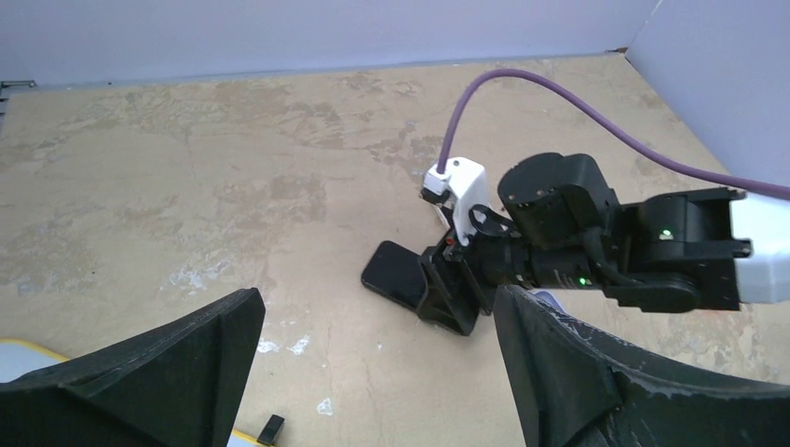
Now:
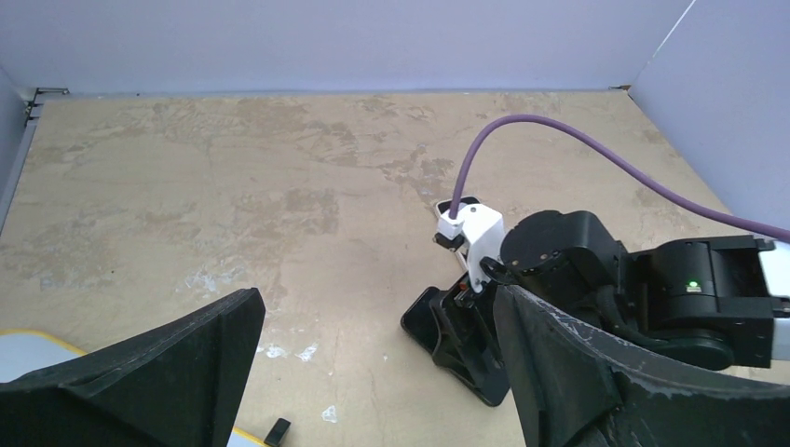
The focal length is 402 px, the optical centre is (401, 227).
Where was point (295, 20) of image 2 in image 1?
out of view
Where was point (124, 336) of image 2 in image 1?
[109, 339]
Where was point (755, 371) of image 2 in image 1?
[759, 339]
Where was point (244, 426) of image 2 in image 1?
[238, 425]
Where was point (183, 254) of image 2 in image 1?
[165, 250]
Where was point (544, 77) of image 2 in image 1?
[537, 44]
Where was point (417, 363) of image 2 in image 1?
[413, 350]
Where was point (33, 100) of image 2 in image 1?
out of view
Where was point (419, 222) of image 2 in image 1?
[410, 203]
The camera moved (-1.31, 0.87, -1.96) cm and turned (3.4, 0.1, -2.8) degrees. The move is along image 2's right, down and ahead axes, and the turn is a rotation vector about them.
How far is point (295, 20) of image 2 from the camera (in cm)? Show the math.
Match in image 1: out of view, so can't triangulate
Estimated depth ≈ 62.6 cm
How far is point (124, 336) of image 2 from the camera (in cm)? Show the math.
Match in image 1: (109, 339)
Lens distortion: small
Without the rotation = (109, 339) rotated by (-3.4, -0.1, 2.8) degrees = (97, 350)
Disparity in x = 97 - 124 = -27 px
Pixels from centre = 97 - 401 = -304 px
Depth = (focal length × move right - pixels from centre × move ahead) / disparity = (402 × (-1.31) - (-304) × (-1.96)) / (-27) = (-526.62 - 595.84) / (-27) = -1122.46 / (-27) = 41.6 cm
